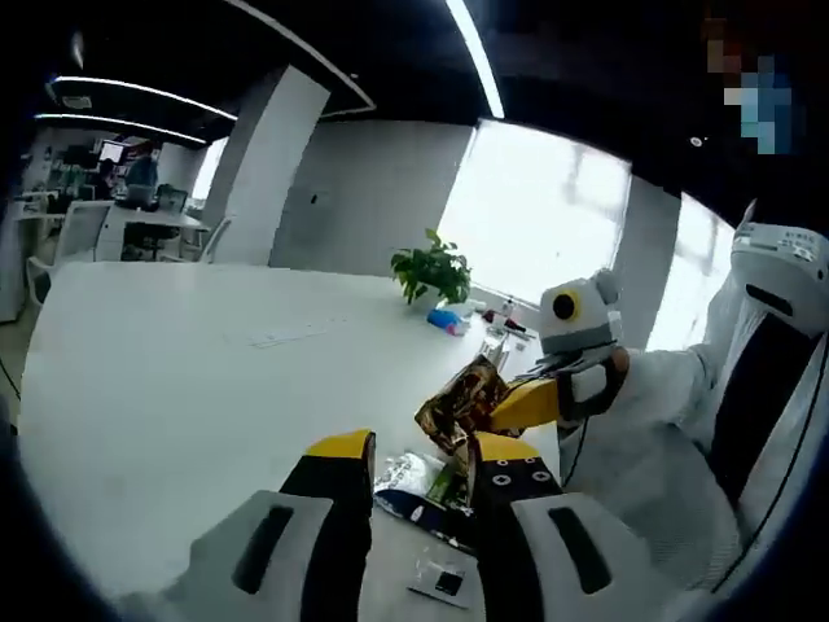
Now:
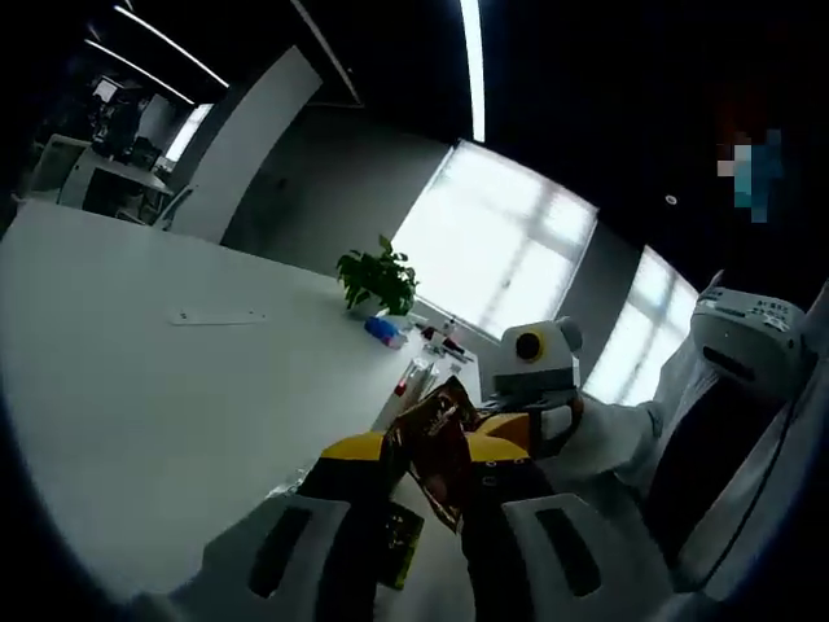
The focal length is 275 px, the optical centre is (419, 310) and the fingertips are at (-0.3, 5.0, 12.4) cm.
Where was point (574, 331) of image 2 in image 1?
[608, 284]
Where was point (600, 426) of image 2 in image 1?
[650, 375]
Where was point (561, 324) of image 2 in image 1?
[596, 280]
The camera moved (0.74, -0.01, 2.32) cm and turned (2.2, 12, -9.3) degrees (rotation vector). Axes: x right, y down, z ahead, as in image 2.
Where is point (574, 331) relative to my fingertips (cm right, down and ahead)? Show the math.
Match in image 1: (608, 284)
Lens distortion: too large to triangulate
Depth by eye ≈ 24.3 cm
Right of the camera ≈ 15.4 cm
Down from the camera ≈ 2.0 cm
Offset = (right, down, depth) - fingertips = (15.4, 2.0, 24.3) - (-0.3, 5.0, 12.4) = (15.7, -3.0, 11.9) cm
Would the fingertips close on that exact spot? no
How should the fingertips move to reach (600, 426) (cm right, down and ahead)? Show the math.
Match in image 1: (650, 375)
Lens distortion: too large to triangulate
Depth by eye ≈ 22.9 cm
Right of the camera ≈ 19.4 cm
Down from the camera ≈ 12.5 cm
Offset = (right, down, depth) - fingertips = (19.4, 12.5, 22.9) - (-0.3, 5.0, 12.4) = (19.7, 7.5, 10.5) cm
Would the fingertips close on that exact spot? no
